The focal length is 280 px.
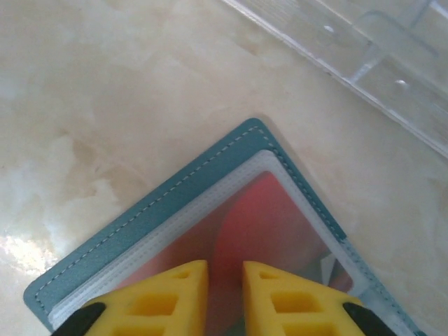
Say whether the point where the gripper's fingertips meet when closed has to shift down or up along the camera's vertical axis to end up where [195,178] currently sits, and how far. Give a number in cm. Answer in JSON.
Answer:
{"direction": "up", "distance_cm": 3.2}

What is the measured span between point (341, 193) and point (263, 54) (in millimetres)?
63

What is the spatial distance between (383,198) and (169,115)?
9.2 centimetres

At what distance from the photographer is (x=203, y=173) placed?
0.342ft

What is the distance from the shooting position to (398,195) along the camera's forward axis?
0.363 ft

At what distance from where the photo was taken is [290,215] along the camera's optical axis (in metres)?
0.103

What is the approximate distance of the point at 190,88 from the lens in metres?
0.107

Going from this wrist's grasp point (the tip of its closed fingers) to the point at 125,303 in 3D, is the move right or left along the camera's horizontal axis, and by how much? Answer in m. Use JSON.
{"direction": "left", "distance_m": 0.024}

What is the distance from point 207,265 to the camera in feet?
0.295

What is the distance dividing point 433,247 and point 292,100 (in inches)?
3.27

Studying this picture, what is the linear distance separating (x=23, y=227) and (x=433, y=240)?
160 mm

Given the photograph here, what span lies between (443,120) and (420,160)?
20 mm

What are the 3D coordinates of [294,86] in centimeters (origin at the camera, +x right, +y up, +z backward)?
(2.8, 3.4, -11.0)

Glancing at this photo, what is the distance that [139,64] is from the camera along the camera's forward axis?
0.348ft

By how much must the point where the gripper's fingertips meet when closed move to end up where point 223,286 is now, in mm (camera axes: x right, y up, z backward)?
(-1, -7, -7)

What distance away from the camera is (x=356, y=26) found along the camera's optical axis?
11.3 centimetres

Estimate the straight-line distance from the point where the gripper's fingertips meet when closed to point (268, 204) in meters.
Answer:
0.030

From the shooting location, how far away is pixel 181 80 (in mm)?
107

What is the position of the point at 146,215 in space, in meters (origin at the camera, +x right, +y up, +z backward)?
(-0.029, -0.017, -0.102)

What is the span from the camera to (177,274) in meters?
0.080

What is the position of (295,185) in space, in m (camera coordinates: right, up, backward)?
(0.027, -0.005, -0.105)
